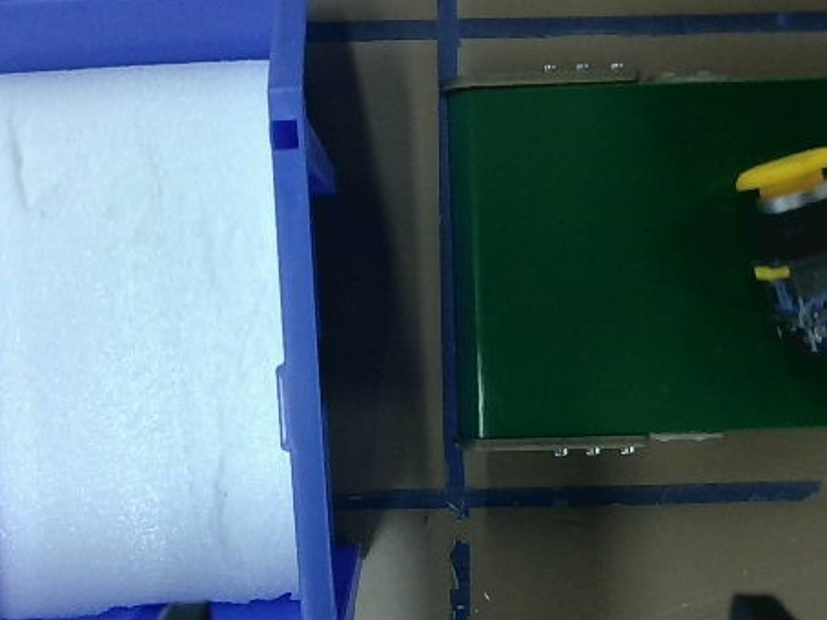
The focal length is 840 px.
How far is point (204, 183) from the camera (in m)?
0.391
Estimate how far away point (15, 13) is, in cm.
35.9
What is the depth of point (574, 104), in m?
0.349
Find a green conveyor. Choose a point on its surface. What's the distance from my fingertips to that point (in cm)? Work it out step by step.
Where the fingertips would meet: pixel (464, 618), depth ~ 16.0 cm
Green conveyor: pixel (609, 303), depth ~ 35.3 cm
Ahead = object depth - fingertip depth = 35.3 - 16.0 = 19.3 cm
Right of the fingertips ~ 7.6 cm
Down from the fingertips ~ -6.2 cm
Straight-line distance = sqrt(ahead**2 + right**2 + down**2) = sqrt(19.3**2 + 7.6**2 + (-6.2)**2) = 21.6 cm
